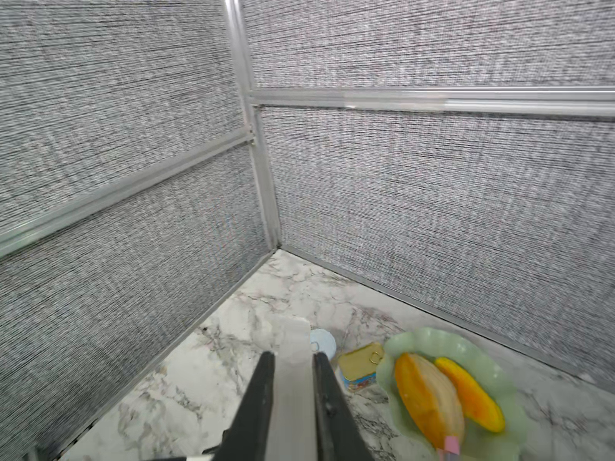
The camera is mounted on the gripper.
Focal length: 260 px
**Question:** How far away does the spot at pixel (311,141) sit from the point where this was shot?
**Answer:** 66.1 centimetres

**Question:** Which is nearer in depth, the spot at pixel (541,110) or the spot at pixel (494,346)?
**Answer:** The spot at pixel (541,110)

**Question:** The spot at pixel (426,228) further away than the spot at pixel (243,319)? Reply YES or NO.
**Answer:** NO

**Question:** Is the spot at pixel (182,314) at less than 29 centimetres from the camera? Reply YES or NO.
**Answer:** NO

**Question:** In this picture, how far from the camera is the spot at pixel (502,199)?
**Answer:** 47.2 centimetres

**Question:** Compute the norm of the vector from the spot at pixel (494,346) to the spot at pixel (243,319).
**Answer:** 59.6 centimetres

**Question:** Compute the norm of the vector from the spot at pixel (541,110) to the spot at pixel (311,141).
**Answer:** 43.2 centimetres

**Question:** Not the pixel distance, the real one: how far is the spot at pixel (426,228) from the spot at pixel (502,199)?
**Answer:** 15.1 centimetres

